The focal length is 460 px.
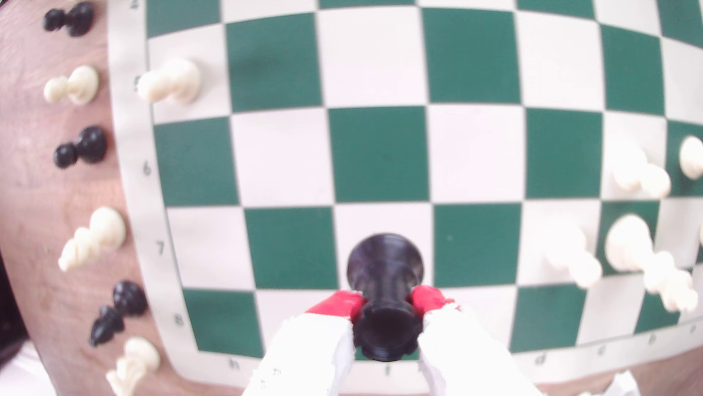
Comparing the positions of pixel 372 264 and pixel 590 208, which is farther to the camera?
pixel 590 208

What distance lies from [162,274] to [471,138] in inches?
5.83

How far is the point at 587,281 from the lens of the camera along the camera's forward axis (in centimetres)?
15.1

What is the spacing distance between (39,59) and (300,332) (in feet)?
0.655

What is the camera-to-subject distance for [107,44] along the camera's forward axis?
157 millimetres

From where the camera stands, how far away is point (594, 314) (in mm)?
188

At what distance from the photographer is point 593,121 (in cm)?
16.1

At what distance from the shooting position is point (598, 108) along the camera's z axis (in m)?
0.160

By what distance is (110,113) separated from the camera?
16.7 centimetres

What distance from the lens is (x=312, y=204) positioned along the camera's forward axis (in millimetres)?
176

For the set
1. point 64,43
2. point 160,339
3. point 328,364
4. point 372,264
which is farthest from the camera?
point 160,339

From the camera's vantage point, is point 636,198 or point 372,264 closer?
point 372,264

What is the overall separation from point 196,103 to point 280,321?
0.101m

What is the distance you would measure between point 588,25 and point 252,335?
201 mm

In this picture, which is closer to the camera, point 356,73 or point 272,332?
point 356,73

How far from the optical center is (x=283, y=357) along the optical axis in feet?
0.290

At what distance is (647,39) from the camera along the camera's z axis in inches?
5.83

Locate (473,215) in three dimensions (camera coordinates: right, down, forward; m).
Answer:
(0.041, 0.003, 0.175)

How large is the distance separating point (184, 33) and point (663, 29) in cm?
21.0

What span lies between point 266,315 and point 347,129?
0.089m

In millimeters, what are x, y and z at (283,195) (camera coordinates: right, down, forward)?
(-34, -5, 176)

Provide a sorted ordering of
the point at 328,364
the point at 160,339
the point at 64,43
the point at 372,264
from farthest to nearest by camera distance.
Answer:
the point at 160,339 → the point at 64,43 → the point at 372,264 → the point at 328,364

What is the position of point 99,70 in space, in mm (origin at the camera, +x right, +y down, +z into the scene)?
(-123, -62, 161)
